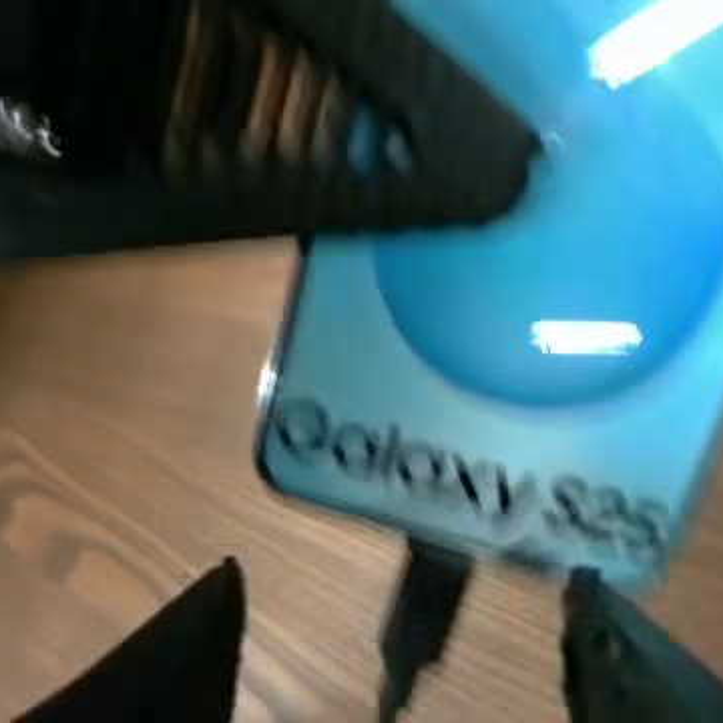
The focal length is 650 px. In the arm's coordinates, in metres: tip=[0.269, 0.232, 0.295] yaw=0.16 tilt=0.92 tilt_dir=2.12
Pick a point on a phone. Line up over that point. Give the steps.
Phone: at (507, 372)
Where the gripper would land: (661, 625)
Gap right in the picture ~ 0.017 m (measured in the arm's xy plane; from this camera angle, the point appears left of the landing spot)
Gap up in the picture ~ 0.033 m
Picture right, in the arm's axes = (cos(yaw), sin(yaw)) = (cos(0.16), sin(0.16)) = (0.987, 0.159)
Picture up, in the arm's axes = (-sin(yaw), cos(yaw)) = (-0.159, 0.987)
Move = gap right * picture right + gap up * picture up = 0.017 * (0.987, 0.159) + 0.033 * (-0.159, 0.987) = (0.012, 0.035) m
Goal = tip + move = (0.269, 0.232) + (0.012, 0.035) = (0.281, 0.267) m
Length of the move = sqrt(0.012**2 + 0.035**2) = 0.037 m
Lined up before the move (within 0.02 m)? 0.037 >= 0.02, so no
